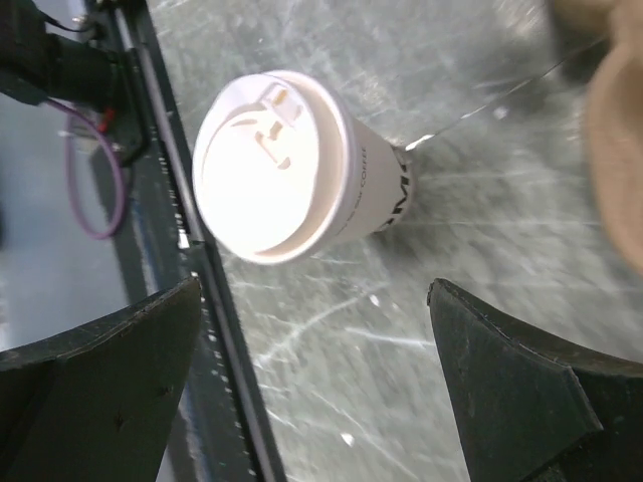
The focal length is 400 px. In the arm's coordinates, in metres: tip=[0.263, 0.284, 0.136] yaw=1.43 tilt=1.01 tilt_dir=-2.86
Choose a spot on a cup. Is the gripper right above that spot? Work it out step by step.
Cup: at (295, 180)
Going straight down, the gripper lands at: (431, 269)
Error right in the picture ≈ -0.013 m
Error up in the picture ≈ 0.043 m
Picture right, in the arm's axes = (cos(yaw), sin(yaw)) = (cos(1.43), sin(1.43)) = (0.140, 0.990)
Picture up, in the arm's axes = (-sin(yaw), cos(yaw)) = (-0.990, 0.140)
Move = error right × picture right + error up × picture up = -0.013 × (0.140, 0.990) + 0.043 × (-0.990, 0.140) = (-0.044, -0.007) m
Target = tip + move = (0.263, 0.284) + (-0.044, -0.007) = (0.219, 0.277) m
Distance to move = √((-0.044)² + (-0.007)²) = 0.045 m
Lined up (within 0.02 m)? 0.045 ≥ 0.02, so no
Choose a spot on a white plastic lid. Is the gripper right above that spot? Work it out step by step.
White plastic lid: at (257, 143)
Going straight down, the gripper lands at: (431, 269)
Error right in the picture ≈ -0.035 m
Error up in the picture ≈ 0.061 m
Picture right, in the arm's axes = (cos(yaw), sin(yaw)) = (cos(1.43), sin(1.43)) = (0.140, 0.990)
Picture up, in the arm's axes = (-sin(yaw), cos(yaw)) = (-0.990, 0.140)
Move = error right × picture right + error up × picture up = -0.035 × (0.140, 0.990) + 0.061 × (-0.990, 0.140) = (-0.065, -0.026) m
Target = tip + move = (0.263, 0.284) + (-0.065, -0.026) = (0.198, 0.258) m
Distance to move = √((-0.065)² + (-0.026)²) = 0.070 m
Lined up (within 0.02 m)? 0.070 ≥ 0.02, so no
